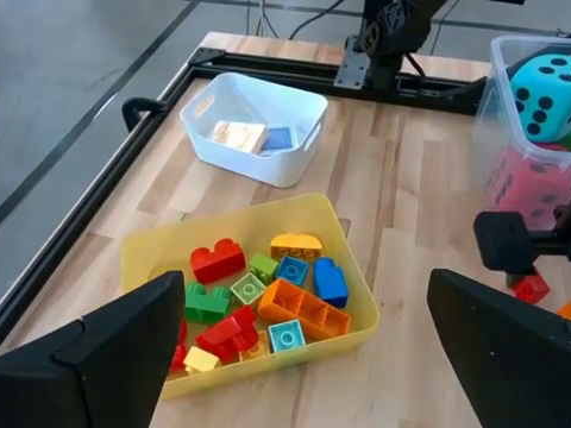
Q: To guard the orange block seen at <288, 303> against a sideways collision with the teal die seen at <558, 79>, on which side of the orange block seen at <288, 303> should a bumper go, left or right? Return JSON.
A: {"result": "right"}
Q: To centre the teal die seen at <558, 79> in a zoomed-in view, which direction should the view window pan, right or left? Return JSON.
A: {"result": "right"}
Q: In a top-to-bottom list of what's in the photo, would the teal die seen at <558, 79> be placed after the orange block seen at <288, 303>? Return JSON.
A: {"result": "no"}
